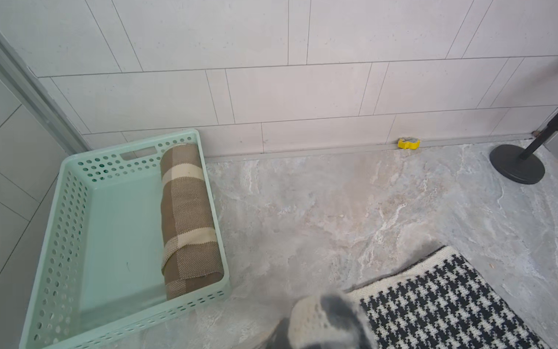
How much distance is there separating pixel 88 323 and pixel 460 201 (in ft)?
2.323

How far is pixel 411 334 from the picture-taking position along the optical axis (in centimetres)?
35.8

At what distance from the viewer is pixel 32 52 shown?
17.20 inches

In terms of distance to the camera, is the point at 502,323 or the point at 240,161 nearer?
the point at 502,323

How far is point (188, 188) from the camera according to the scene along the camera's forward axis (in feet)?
1.515

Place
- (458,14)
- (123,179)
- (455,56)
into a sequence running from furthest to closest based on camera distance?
(123,179)
(455,56)
(458,14)

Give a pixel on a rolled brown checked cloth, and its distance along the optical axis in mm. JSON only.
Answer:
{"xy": [186, 217], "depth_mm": 427}

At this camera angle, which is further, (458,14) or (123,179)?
(123,179)

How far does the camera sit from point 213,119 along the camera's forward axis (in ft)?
1.813

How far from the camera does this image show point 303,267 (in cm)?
43.0

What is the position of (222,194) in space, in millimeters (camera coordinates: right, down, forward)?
(-118, 40, 532)

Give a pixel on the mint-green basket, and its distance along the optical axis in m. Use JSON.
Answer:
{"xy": [53, 259], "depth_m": 0.398}

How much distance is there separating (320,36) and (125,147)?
0.424 metres

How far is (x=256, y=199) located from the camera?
0.519 metres

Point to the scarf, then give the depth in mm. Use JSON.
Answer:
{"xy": [450, 317], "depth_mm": 368}

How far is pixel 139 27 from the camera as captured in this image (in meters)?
0.416

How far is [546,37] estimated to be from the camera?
458 mm

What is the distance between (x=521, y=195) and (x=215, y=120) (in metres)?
0.690

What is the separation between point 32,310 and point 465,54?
2.673 ft

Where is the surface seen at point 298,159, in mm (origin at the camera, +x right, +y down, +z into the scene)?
(47, -32, 580)
